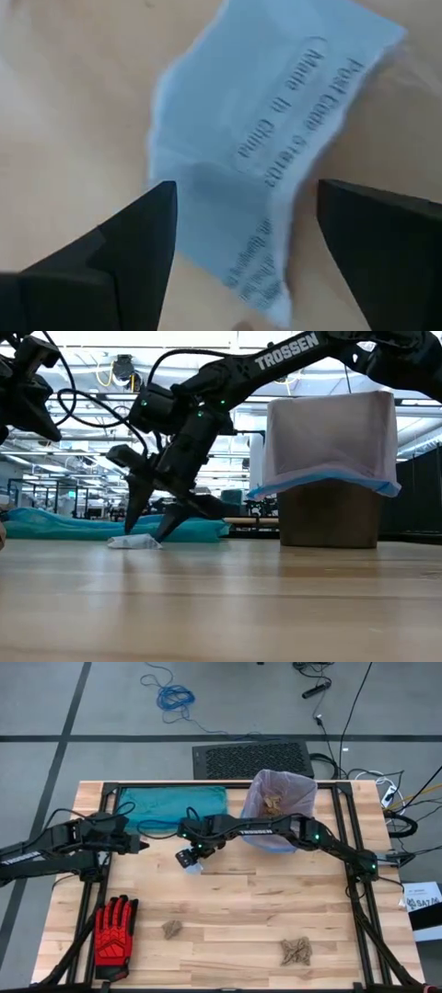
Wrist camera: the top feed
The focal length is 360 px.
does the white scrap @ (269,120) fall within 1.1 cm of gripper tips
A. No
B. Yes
A.

